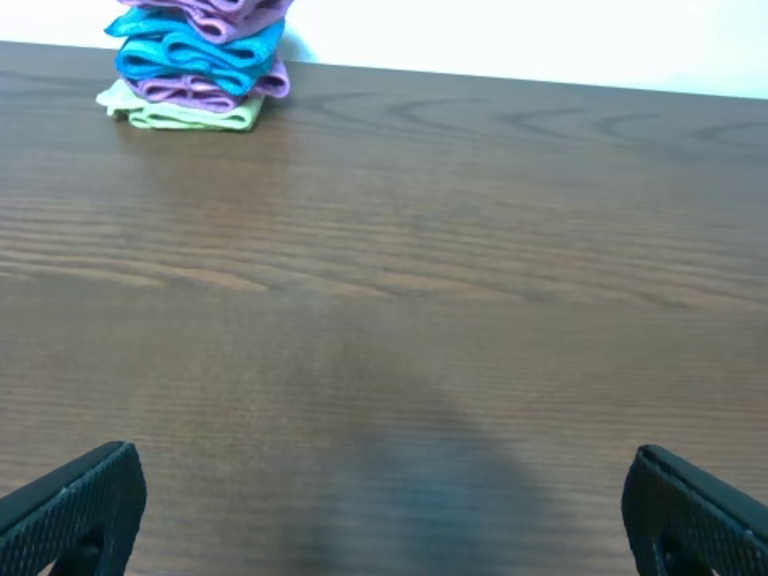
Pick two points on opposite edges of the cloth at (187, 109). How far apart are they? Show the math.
True size ≈ 13.8 cm
Opposite edges: (96, 99), (255, 118)
Size in the image = √((255 - 96)² + (118 - 99)²) = 160 px
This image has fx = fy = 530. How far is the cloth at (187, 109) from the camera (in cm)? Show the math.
Distance from the camera = focal length × true size / size in the image = 530 × 13.8 / 160 = 45.7 cm
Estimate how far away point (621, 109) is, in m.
0.554
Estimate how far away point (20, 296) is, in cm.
30.0
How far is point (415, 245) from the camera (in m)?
0.362
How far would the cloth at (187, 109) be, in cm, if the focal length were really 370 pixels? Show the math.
Distance from the camera = focal length × true size / size in the image = 370 × 13.8 / 160 = 31.9 cm
